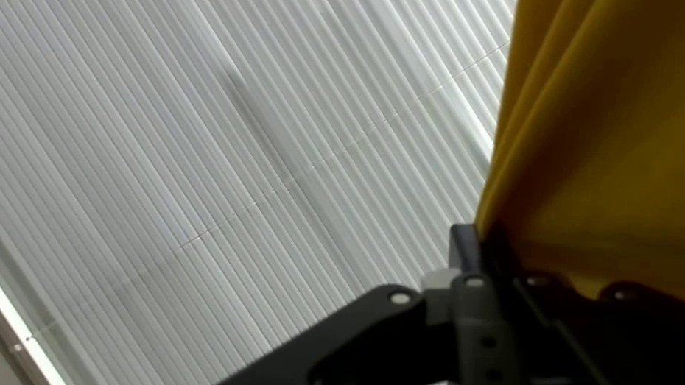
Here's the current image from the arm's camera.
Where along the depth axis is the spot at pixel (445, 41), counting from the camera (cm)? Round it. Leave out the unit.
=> 80
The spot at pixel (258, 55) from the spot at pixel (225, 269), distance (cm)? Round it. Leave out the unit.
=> 37
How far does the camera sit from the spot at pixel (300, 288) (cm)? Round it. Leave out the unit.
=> 92
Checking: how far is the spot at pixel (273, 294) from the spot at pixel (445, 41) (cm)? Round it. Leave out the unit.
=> 51
